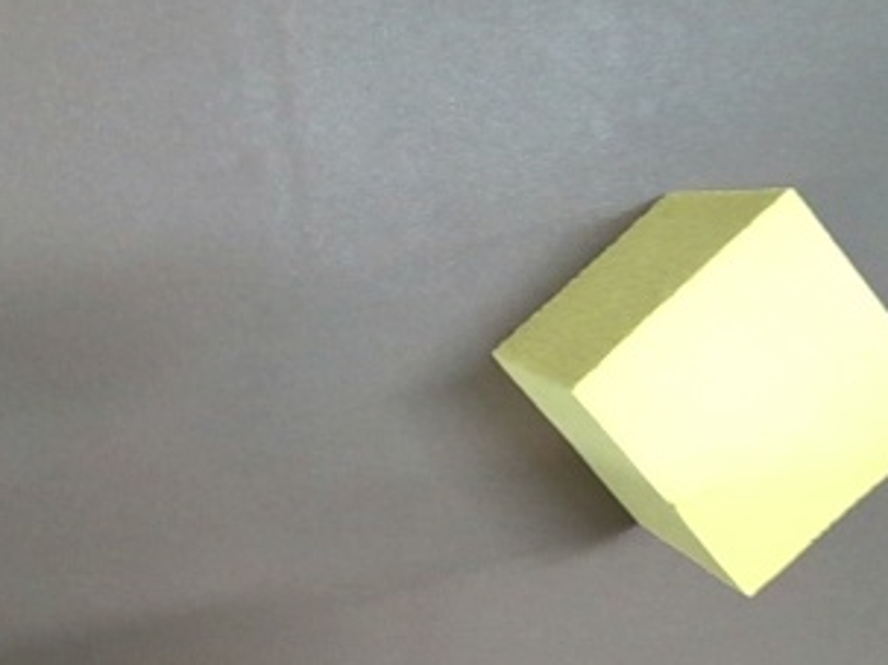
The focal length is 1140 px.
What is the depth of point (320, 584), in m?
0.289
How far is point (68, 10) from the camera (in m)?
0.259
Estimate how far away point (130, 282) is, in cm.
27.1
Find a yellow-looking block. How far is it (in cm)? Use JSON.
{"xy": [731, 385], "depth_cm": 23.0}
